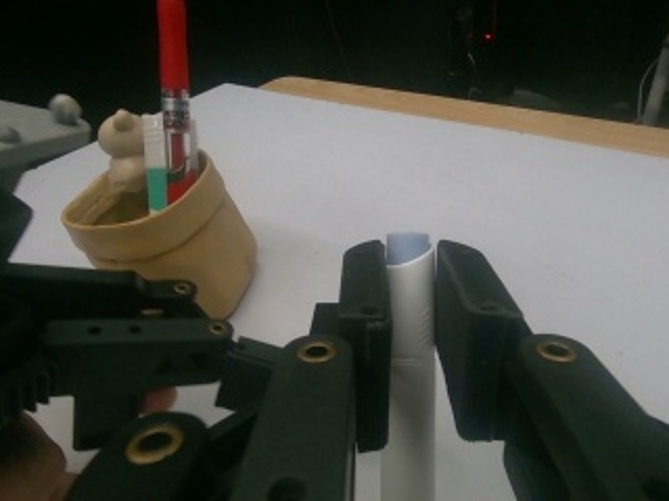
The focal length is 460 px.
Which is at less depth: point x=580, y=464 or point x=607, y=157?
point x=580, y=464
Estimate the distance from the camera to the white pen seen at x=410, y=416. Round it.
about 8 cm
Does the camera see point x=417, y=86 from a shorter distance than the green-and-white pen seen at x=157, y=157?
no
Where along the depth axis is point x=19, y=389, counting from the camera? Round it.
about 12 cm
